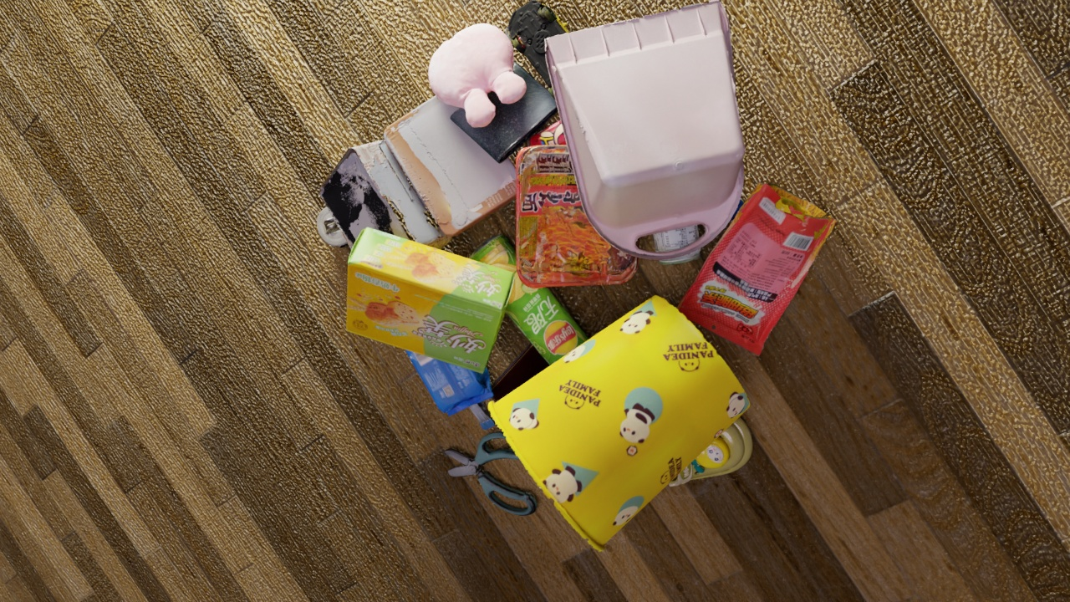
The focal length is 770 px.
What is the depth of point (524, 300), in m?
1.044
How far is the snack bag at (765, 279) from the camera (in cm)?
97.2
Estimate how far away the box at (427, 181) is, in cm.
106.8
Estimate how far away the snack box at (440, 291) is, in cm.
103.5
